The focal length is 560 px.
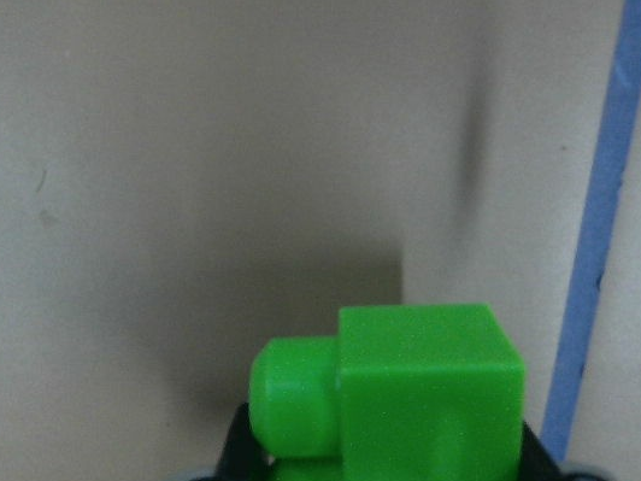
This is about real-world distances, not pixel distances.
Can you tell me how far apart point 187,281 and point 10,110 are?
67 millimetres

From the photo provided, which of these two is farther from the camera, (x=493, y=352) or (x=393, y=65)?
(x=393, y=65)

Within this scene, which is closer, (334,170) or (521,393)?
(521,393)

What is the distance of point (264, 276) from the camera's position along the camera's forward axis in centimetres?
17.1

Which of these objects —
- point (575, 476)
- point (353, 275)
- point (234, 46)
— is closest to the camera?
point (575, 476)

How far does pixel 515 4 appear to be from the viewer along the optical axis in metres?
0.151

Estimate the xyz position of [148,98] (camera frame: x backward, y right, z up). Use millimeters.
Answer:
(-154, -47, 39)

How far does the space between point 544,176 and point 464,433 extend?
85mm

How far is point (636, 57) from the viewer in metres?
0.157

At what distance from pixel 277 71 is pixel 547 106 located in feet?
0.256

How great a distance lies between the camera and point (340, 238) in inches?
6.63

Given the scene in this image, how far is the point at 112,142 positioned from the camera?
15.8cm

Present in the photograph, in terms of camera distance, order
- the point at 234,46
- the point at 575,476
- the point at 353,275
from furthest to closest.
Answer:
the point at 353,275, the point at 234,46, the point at 575,476

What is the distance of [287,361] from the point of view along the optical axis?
132 millimetres

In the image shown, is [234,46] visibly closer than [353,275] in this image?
Yes

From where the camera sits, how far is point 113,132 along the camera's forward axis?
0.157m

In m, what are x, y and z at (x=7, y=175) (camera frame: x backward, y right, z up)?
(-0.159, -0.088, 0.018)

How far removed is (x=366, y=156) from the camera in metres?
0.162

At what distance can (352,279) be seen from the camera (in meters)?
0.172

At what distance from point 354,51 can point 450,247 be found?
0.065 m

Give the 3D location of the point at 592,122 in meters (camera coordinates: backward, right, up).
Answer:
(-0.162, 0.080, 0.035)
